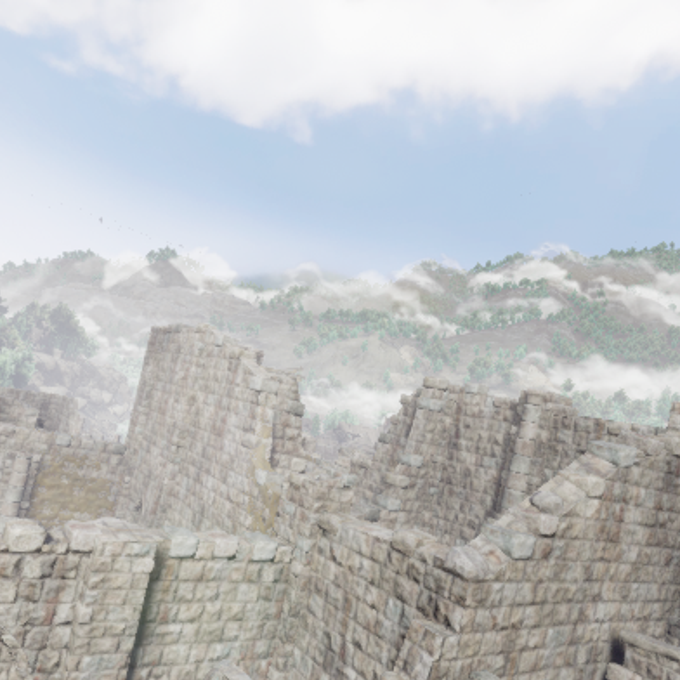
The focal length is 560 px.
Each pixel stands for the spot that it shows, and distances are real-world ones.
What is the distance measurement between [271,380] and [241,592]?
7191 millimetres

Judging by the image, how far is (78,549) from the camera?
35.6 ft

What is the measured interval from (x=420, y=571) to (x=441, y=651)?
160 centimetres

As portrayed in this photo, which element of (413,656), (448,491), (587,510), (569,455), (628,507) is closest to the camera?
(413,656)

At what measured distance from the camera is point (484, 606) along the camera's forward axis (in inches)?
437

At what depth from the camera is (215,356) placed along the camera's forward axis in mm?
21439

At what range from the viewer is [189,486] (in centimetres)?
2044

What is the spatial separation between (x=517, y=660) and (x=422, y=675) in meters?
2.81

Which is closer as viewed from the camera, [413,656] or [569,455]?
[413,656]

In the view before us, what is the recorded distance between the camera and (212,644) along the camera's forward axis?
12.9 metres

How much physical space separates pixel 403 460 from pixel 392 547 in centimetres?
1114

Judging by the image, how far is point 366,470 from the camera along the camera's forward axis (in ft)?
88.4

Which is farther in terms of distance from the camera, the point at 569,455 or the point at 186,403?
the point at 186,403

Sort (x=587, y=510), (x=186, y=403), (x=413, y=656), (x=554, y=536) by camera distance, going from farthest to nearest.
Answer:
(x=186, y=403), (x=587, y=510), (x=554, y=536), (x=413, y=656)

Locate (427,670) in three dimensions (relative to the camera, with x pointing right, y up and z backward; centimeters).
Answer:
(152, -601, -1017)

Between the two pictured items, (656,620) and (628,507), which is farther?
(656,620)

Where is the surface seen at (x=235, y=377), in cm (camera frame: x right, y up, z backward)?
(-391, -144, -1988)

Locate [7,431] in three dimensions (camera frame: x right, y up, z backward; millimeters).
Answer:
(-14216, -3976, -22040)

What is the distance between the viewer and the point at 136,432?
2537 cm

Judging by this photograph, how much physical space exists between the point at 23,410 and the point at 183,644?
60.5ft

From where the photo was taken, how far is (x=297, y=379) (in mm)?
25362

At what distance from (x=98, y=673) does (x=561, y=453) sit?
52.2 ft

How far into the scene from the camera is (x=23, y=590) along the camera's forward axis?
10221mm
